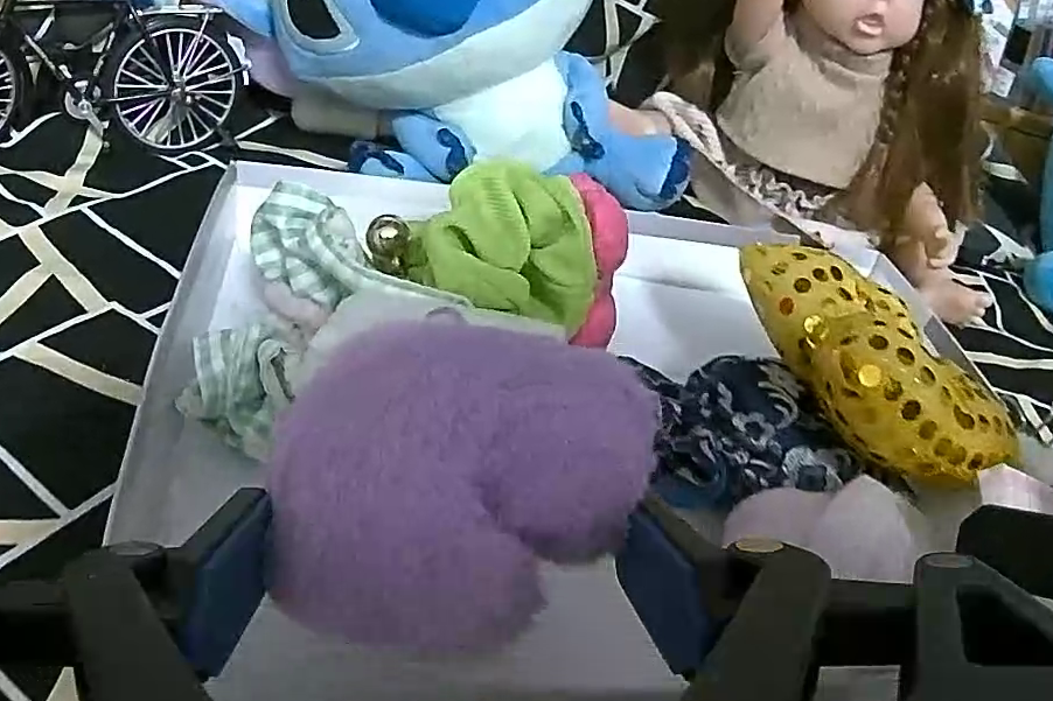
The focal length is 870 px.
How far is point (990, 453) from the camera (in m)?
0.218
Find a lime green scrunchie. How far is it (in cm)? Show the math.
Pixel: (511, 243)
Edges: (434, 215), (596, 264)
Apparent size = sqrt((596 - 434)**2 + (264 - 215)**2) = 169 px
Actual size ~ 5.5 cm
Distance = focal length * actual size / apparent size = 870 * 5.5 / 169 = 28.3 cm
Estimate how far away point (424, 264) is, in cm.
26.8
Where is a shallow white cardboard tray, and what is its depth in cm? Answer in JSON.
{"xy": [588, 685], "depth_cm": 17.3}
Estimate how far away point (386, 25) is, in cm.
34.3
